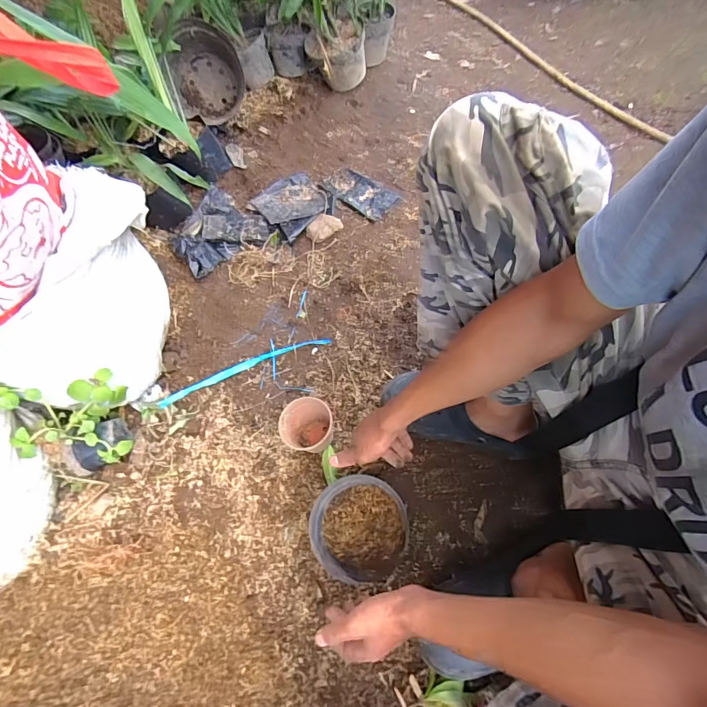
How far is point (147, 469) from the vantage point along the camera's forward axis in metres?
0.78

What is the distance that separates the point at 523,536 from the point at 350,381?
399mm

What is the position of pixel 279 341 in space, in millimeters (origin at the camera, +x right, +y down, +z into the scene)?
(-167, -27, 899)

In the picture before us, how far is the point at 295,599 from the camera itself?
645 millimetres

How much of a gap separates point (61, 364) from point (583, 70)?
63.27 inches

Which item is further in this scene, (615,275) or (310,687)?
(310,687)

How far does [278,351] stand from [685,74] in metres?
1.42

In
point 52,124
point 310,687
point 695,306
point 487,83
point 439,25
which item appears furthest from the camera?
point 439,25

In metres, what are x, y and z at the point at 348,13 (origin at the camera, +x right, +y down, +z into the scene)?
(-0.016, -1.037, 1.221)

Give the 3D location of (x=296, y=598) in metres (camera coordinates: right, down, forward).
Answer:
(-0.092, 0.395, 0.646)

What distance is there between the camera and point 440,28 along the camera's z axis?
1.42 meters

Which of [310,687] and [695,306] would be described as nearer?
[695,306]

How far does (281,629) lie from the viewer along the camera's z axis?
2.060 feet

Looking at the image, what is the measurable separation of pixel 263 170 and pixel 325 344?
59.5cm

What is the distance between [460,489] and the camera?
0.68 metres

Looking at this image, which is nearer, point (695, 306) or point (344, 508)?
point (695, 306)

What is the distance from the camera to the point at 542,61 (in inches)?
49.98

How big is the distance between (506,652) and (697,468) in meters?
0.23

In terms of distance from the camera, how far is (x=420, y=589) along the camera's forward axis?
45.7 centimetres

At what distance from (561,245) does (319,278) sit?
64.6 cm

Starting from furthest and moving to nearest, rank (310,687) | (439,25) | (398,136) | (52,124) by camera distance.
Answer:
(439,25), (398,136), (52,124), (310,687)

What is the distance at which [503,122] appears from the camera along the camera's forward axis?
368mm

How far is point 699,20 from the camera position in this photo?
129.7 cm
